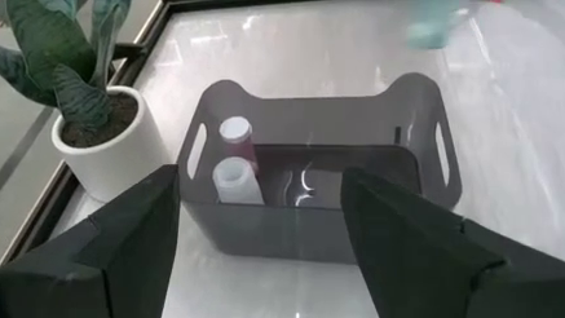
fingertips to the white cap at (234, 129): 25.0 centimeters
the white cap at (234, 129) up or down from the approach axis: down
